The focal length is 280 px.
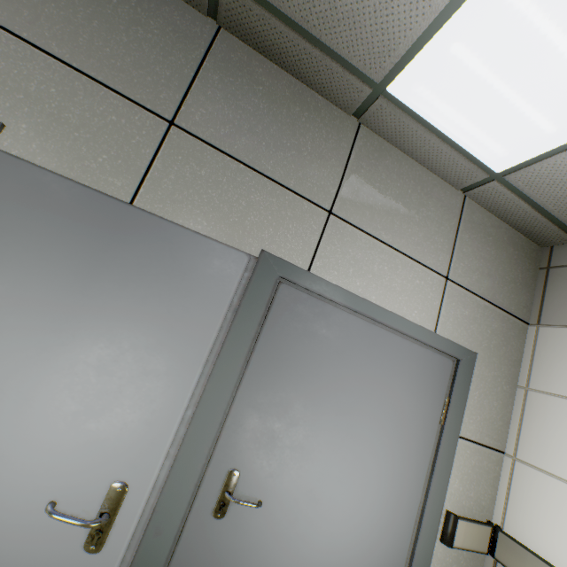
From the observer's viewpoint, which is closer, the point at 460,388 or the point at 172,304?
the point at 172,304

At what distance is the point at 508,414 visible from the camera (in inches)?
83.6

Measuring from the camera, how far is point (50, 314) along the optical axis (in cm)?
107

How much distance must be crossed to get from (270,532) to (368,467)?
645 mm

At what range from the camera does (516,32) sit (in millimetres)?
1192

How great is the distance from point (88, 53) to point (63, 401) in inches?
63.4

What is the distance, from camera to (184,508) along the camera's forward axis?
1.34 meters

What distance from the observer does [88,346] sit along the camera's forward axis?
3.52 feet

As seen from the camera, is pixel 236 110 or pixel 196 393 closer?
pixel 196 393

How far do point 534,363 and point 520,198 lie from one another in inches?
48.7

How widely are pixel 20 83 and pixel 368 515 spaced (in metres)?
2.85

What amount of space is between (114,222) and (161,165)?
48 cm

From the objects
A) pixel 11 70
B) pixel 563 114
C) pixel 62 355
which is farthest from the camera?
pixel 563 114

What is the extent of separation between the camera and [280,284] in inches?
62.9

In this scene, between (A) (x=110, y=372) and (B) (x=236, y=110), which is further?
(B) (x=236, y=110)

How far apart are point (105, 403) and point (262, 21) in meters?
1.99

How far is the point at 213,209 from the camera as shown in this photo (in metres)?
1.53

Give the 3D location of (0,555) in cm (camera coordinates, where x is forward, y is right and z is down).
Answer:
(94, -93, 90)

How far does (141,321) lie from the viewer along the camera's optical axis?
112 centimetres

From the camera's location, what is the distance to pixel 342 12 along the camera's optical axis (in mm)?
1353

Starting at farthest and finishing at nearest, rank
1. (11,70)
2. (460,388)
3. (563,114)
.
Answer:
1. (460,388)
2. (563,114)
3. (11,70)

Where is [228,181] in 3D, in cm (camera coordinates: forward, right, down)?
(157, -31, -57)

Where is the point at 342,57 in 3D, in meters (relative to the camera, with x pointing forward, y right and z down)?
(1.54, 0.32, -1.23)
